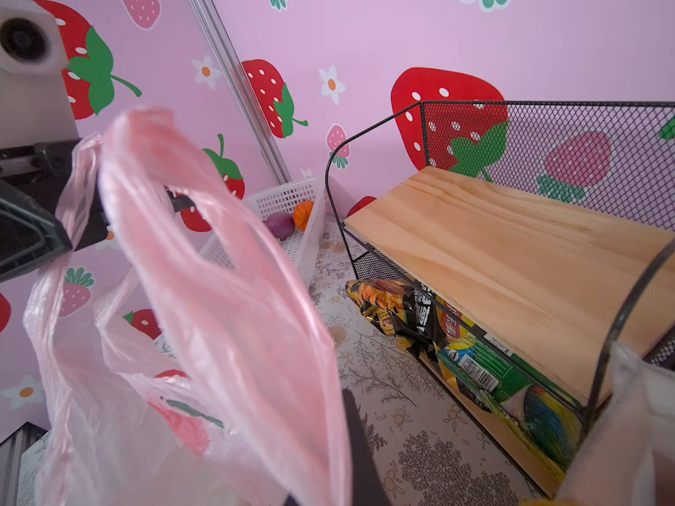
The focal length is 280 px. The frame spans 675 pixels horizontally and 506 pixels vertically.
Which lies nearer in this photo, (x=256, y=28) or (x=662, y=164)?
(x=662, y=164)

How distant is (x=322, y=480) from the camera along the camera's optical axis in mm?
62

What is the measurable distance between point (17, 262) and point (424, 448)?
0.364 meters

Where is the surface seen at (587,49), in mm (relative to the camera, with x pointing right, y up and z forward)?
(249, 191, 278)

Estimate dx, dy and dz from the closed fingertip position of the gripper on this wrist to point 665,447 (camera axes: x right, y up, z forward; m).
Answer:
(0.144, -0.031, 0.029)

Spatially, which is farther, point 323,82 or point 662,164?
point 323,82

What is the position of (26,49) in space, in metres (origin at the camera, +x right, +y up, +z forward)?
(-0.182, 0.112, 0.163)

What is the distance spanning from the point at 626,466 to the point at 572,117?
1.114ft

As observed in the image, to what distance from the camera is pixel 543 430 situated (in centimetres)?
24.9

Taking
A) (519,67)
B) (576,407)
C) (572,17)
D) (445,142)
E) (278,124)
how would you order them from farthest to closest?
(278,124)
(445,142)
(519,67)
(572,17)
(576,407)

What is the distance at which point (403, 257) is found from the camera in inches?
11.30

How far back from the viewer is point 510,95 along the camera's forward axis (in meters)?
0.344

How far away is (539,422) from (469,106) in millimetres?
352

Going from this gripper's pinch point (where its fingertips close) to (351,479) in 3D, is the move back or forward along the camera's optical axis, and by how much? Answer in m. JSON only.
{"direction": "back", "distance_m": 0.034}

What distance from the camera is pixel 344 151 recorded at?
1.981 feet

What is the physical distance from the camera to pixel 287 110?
0.647 meters

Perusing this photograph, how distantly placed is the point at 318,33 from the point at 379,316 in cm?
44.8

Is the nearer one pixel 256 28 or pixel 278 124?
pixel 256 28

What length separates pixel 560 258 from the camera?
22.4 cm

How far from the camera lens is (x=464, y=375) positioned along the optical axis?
0.939 feet

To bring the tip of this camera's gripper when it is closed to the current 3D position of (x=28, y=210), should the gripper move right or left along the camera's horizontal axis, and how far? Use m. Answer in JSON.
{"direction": "left", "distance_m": 0.143}

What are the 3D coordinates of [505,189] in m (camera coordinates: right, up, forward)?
(0.183, 0.066, 0.308)

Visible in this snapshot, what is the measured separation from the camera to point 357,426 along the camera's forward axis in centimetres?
7.7

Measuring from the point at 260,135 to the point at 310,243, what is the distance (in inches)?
14.74

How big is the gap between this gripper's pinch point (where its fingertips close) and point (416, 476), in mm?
274

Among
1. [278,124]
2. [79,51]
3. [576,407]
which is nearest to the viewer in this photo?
[576,407]

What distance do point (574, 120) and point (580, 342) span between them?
0.867ft
